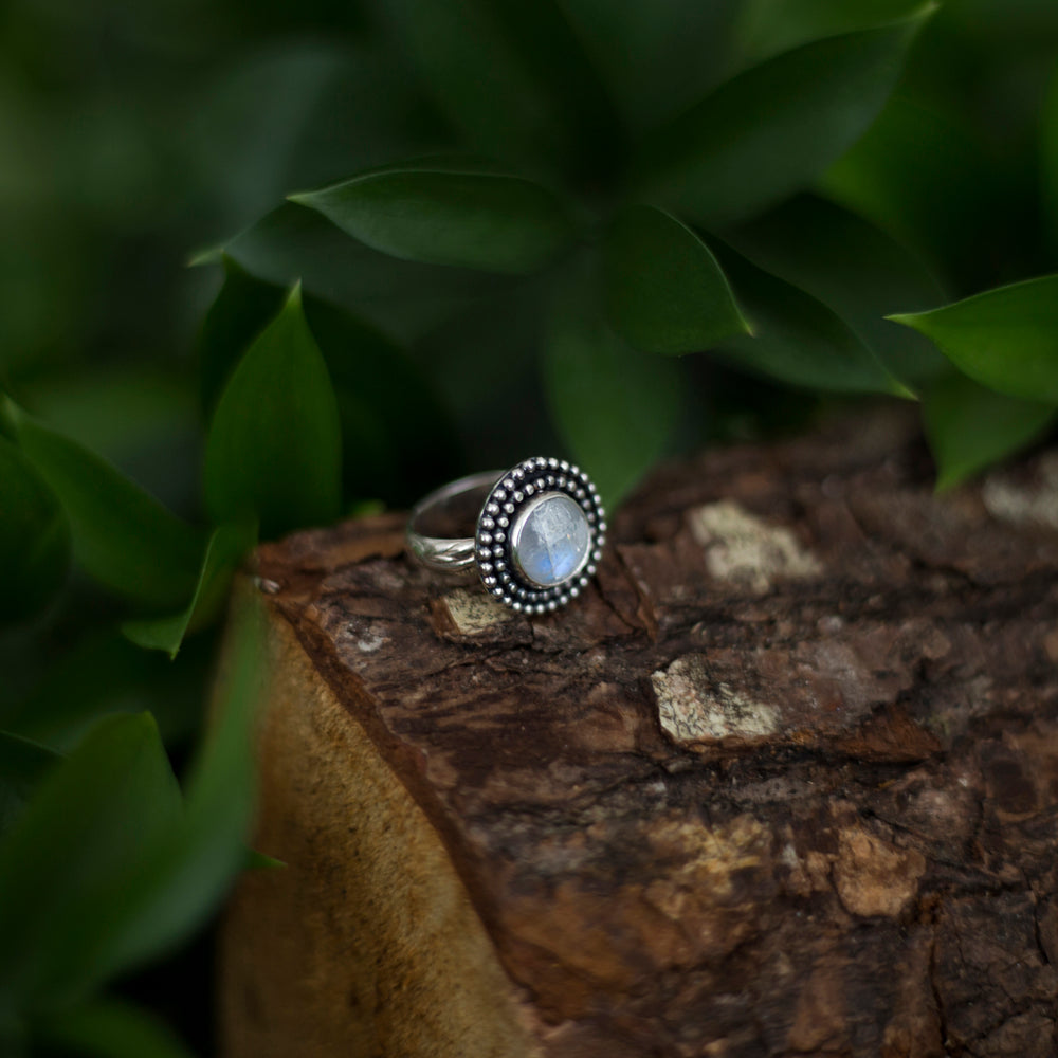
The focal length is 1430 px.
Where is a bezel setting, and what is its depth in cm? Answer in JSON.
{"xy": [513, 515], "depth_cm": 17.3}
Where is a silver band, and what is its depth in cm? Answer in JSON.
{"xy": [447, 545], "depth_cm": 16.9}
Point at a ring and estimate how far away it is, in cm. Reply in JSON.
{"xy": [518, 532], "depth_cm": 17.0}
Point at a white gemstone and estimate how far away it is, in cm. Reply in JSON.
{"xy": [551, 540], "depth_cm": 17.0}
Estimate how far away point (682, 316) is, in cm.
16.5
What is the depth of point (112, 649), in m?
0.177
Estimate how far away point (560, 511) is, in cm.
17.3
